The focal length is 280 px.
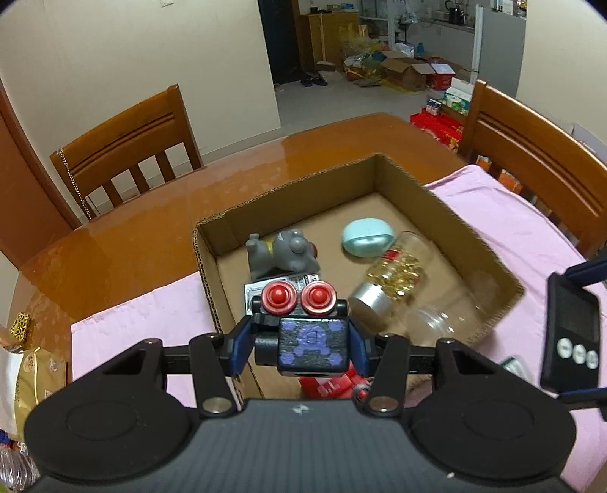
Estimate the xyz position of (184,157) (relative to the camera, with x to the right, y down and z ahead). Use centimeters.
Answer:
(-87.0, -73.7, 192.5)

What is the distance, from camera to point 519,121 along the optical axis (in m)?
0.384

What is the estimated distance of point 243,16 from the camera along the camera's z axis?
4.318ft

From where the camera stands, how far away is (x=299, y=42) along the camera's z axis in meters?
2.923

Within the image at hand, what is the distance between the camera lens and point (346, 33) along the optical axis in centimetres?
273.1

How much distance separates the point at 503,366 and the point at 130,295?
43.7 centimetres

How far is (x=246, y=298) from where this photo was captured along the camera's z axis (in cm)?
28.8

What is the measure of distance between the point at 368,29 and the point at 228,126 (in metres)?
2.840

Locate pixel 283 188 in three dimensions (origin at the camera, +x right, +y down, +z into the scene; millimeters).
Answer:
(-19, -77, 324)

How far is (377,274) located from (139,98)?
6.355 ft

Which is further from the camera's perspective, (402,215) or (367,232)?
(402,215)

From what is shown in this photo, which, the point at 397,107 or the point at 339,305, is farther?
the point at 397,107

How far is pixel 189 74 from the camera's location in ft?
4.838

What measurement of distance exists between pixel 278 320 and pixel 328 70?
12.656 feet

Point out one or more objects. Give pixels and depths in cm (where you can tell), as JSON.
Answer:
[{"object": "timer", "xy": [571, 341]}, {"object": "open cardboard box", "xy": [379, 161], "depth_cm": 35.2}]

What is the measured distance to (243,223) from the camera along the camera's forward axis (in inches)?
13.04

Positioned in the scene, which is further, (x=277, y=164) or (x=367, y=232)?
(x=277, y=164)

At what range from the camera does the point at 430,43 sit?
3.161 metres
